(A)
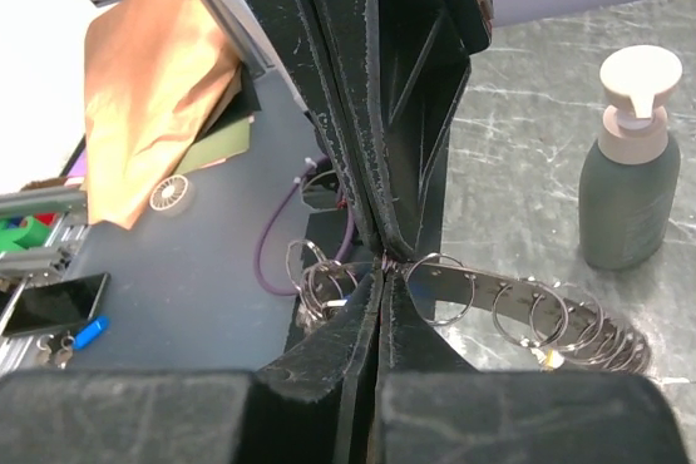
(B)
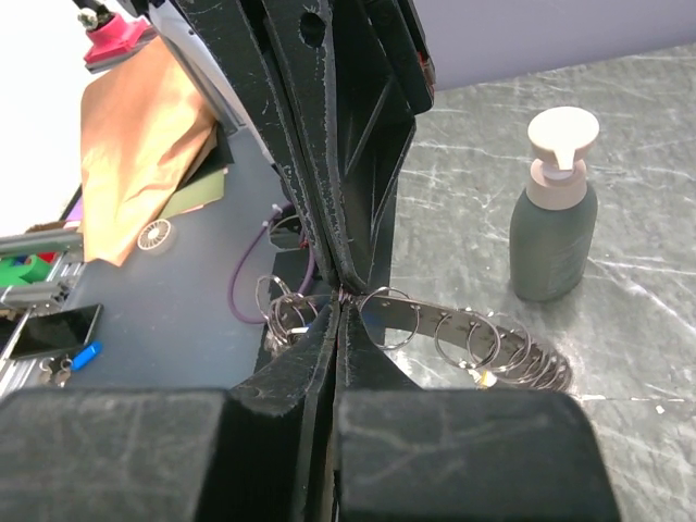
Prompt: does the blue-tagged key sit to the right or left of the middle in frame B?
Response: left

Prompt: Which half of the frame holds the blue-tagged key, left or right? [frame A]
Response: left

